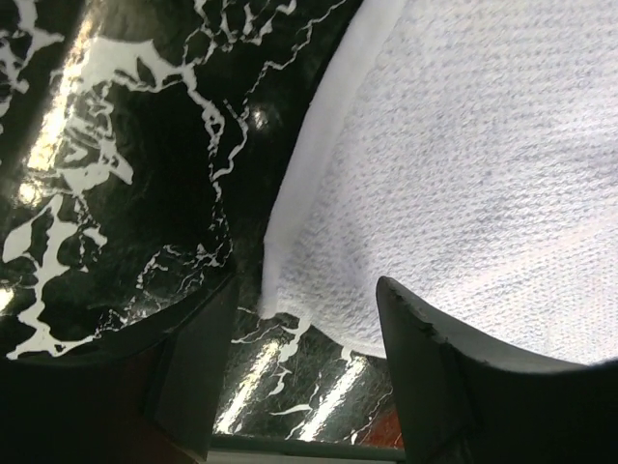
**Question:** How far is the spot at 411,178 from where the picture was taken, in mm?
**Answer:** Roughly 153 mm

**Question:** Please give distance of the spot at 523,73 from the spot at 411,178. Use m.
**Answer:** Roughly 0.058 m

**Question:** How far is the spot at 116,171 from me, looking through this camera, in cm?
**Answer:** Roughly 11.9 cm

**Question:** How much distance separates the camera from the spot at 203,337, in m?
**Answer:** Roughly 0.105 m

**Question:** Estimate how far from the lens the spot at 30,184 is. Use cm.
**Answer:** Roughly 11.4 cm

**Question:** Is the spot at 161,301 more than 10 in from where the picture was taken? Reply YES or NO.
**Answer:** NO

